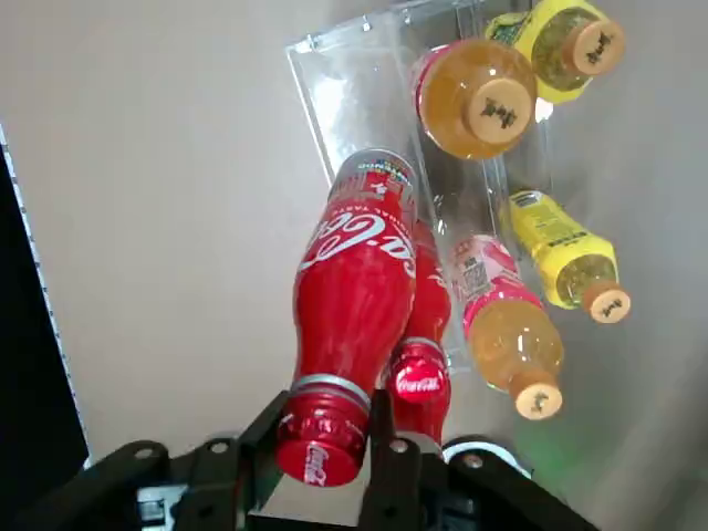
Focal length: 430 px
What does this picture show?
A black robotic gripper is reaching toward a red Coca-Cola bottle, beside a clear plastic divided rack holding more drink bottles with red, pink and yellow labels.
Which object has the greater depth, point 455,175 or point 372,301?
point 455,175
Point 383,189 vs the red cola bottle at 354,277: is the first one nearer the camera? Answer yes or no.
no
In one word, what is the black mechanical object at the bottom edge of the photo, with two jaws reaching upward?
Gripper
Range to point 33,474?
27.7 inches
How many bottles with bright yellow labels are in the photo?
Two bottles
